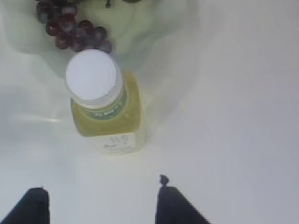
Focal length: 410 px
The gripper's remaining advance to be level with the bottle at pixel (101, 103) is 0.176 m.
